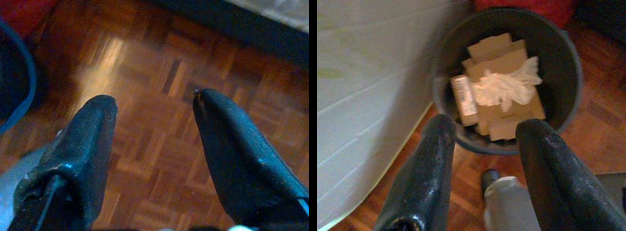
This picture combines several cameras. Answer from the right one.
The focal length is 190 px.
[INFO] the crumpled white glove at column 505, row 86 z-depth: 47 cm
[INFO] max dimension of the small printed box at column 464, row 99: 12 cm
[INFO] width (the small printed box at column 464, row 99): 4 cm
